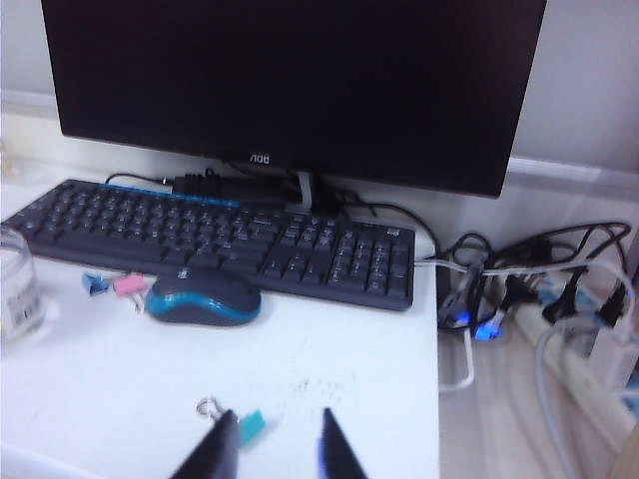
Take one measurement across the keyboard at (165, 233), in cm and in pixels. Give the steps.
Actual span ≈ 43.1 cm
Endpoints: (18, 212), (412, 270)
Span in the image = √((412 - 18)² + (270 - 212)²) = 398 px
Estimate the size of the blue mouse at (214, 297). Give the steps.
Actual span ≈ 9.3 cm
Endpoints: (148, 293), (260, 300)
Span in the image = √((260 - 148)² + (300 - 293)²) = 112 px
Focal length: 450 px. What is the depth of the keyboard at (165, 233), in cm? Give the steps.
Distance = focal length × actual span / span in the image = 450 × 43.1 / 398 = 48.7 cm
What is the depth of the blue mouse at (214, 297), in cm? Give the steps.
Distance = focal length × actual span / span in the image = 450 × 9.3 / 112 = 37.4 cm
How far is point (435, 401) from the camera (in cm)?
33.3
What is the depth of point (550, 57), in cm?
53.3
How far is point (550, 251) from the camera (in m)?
0.59
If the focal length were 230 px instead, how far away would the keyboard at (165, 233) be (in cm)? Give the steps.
Distance = focal length × actual span / span in the image = 230 × 43.1 / 398 = 24.9 cm
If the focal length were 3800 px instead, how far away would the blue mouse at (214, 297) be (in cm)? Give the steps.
Distance = focal length × actual span / span in the image = 3800 × 9.3 / 112 = 315.5 cm
